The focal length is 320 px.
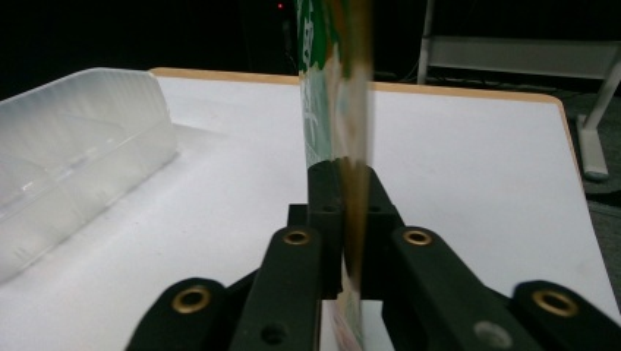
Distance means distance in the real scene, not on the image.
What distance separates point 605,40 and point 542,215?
156.4 centimetres

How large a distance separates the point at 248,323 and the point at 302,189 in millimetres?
257

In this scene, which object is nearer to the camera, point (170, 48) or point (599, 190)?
point (599, 190)

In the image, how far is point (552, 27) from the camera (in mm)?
1335

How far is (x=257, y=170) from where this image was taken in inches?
13.36

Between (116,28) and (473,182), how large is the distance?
1.409 meters

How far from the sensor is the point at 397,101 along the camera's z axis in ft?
1.397

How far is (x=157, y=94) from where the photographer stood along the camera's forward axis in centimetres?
35.1

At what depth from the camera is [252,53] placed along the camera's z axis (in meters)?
1.567

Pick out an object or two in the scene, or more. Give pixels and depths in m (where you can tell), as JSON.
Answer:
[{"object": "pouch", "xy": [340, 88]}, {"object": "tray", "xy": [75, 146], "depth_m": 0.385}]

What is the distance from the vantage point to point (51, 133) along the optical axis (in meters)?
0.365

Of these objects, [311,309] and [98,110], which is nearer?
[311,309]

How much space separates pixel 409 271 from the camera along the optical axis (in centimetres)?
6.1

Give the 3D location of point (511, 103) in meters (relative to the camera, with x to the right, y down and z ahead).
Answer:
(0.247, -0.089, 0.387)

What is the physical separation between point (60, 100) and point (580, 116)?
6.363 ft

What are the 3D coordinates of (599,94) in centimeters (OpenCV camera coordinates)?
(122.5, -34.3, 133.7)

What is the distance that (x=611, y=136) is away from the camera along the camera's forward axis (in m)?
1.352

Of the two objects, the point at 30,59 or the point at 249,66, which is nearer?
the point at 30,59
